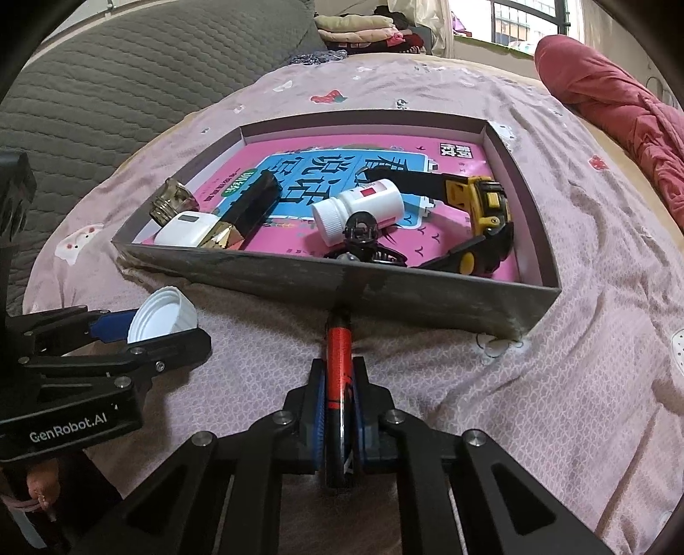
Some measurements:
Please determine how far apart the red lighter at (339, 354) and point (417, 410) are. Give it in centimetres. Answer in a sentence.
distance from the red lighter at (339, 354) to point (417, 410) is roughly 4.2 centimetres
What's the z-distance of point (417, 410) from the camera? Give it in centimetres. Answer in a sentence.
Relative to the camera, point (417, 410) sits at a depth of 10.2 centimetres.
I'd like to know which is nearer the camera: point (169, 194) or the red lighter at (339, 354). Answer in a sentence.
Looking at point (169, 194) and the red lighter at (339, 354), the camera sits closer to the red lighter at (339, 354).
